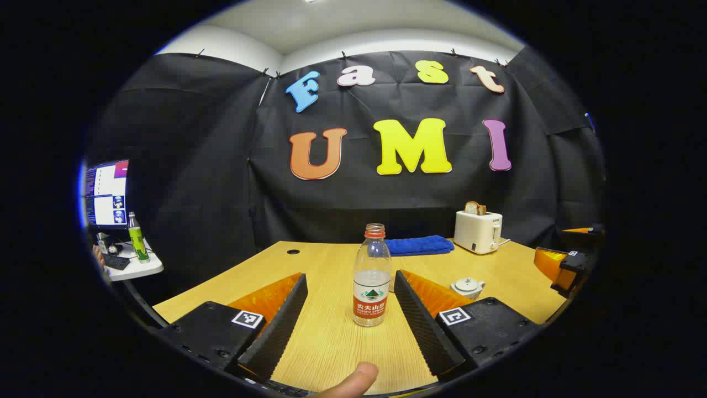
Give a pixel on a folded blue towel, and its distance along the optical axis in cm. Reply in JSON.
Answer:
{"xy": [419, 245], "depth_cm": 62.8}

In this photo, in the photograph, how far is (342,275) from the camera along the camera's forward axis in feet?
1.47

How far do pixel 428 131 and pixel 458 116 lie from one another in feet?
0.67

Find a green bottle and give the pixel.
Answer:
[137, 237]

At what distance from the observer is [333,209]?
0.76m

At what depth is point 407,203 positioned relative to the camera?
2.326 feet

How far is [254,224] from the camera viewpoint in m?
0.79

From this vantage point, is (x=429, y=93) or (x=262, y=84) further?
(x=262, y=84)

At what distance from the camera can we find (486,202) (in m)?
0.64

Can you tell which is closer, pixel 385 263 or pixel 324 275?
pixel 385 263

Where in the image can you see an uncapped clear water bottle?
(372, 276)

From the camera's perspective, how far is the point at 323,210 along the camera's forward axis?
2.526 feet

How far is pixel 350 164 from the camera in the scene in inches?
29.69

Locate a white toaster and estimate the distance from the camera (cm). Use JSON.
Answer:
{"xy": [478, 231], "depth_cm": 49.1}

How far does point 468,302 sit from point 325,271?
1.463 ft

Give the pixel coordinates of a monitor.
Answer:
(105,193)

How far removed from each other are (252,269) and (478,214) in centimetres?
81.7

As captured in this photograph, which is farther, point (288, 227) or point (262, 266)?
point (288, 227)

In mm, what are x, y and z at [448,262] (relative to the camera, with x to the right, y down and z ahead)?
(310, 227, 475)

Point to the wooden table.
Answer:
[331, 354]

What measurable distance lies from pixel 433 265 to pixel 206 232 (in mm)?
910

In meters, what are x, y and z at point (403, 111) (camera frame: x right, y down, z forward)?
(0.240, -0.478, 0.704)

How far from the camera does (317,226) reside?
0.79 m
